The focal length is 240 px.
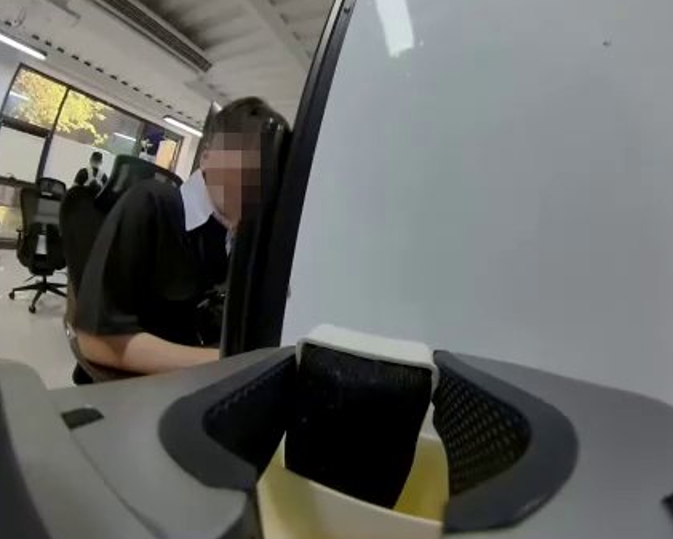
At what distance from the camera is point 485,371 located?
8.2cm

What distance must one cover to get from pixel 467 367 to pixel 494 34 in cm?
19.2

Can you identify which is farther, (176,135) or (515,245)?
(176,135)

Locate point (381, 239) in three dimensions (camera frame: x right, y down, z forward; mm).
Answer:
(24, -16, 127)

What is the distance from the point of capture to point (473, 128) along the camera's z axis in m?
0.103

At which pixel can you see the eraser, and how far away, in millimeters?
(352,434), 100 millimeters

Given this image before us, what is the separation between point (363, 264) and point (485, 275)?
0.063 metres

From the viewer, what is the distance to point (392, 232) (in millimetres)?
124

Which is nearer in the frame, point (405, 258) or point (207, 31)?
point (405, 258)

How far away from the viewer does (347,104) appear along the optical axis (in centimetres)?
12.9

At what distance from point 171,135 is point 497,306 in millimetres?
5762

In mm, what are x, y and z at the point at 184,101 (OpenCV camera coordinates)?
(-2777, -2793, 3273)

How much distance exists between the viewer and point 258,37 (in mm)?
2014

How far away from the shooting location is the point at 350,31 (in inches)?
4.88

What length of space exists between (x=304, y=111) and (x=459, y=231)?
12.3 cm

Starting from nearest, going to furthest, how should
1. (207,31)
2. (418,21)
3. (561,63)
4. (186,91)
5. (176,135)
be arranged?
(561,63) < (418,21) < (207,31) < (186,91) < (176,135)

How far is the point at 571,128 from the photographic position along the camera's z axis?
8.0 cm

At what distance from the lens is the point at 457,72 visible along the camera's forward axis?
101 millimetres
